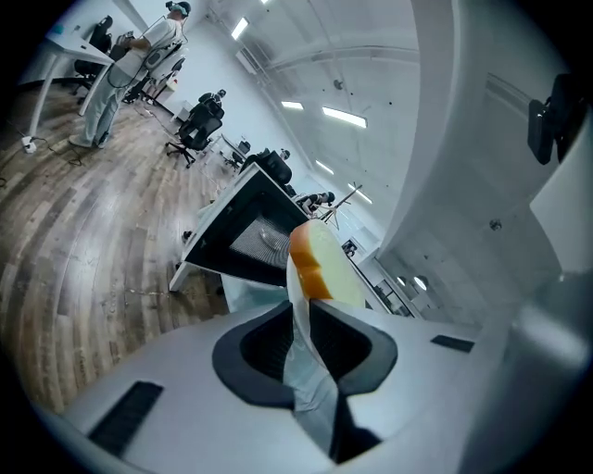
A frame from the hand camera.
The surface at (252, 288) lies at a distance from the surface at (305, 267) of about 33.5cm.
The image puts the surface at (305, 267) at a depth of 11.2cm.
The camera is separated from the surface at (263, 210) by 27.0cm.
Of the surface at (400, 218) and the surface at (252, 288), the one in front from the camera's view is the surface at (252, 288).
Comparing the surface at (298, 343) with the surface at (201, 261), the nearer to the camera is the surface at (201, 261).
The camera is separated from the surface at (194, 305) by 81.1cm.
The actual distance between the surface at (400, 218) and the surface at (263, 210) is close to 267.7cm.
